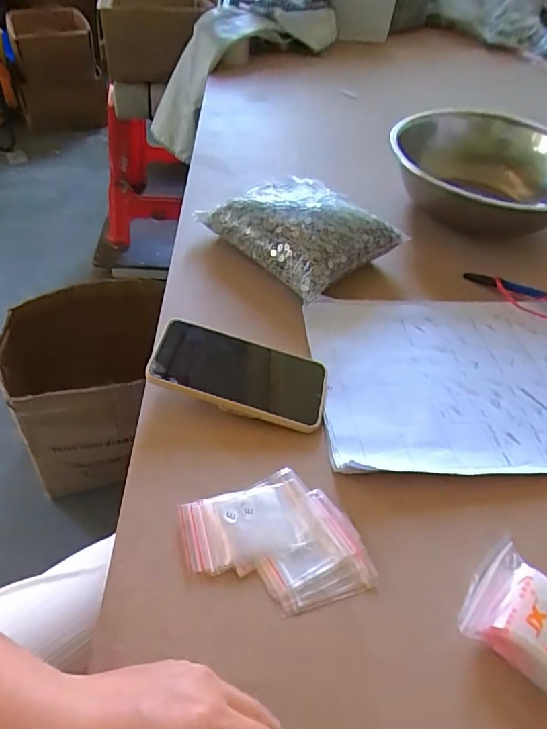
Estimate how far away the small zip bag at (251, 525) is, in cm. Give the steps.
Edges: (185, 552), (305, 522)
Real size parallel to the image plane ≈ 9.3 cm
Size in the image = √((305 - 185)² + (552 - 522)²) = 124 px
Focal length ≈ 500 px
Distance from the camera = focal length · real size / size in the image = 500 · 9.3 / 124 = 37.5 cm
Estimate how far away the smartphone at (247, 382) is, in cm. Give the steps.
Edges: (155, 349), (324, 402)
Real size parallel to the image plane ≈ 16.1 cm
Size in the image = √((324 - 155)² + (402 - 349)²) = 177 px
Distance from the camera = focal length · real size / size in the image = 500 · 16.1 / 177 = 45.5 cm
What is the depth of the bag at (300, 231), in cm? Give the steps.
Edges: (196, 215), (405, 239)
Real size parallel to the image plane ≈ 24.9 cm
Size in the image = √((405 - 196)² + (239 - 215)²) = 210 px
Distance from the camera = focal length · real size / size in the image = 500 · 24.9 / 210 = 59.3 cm
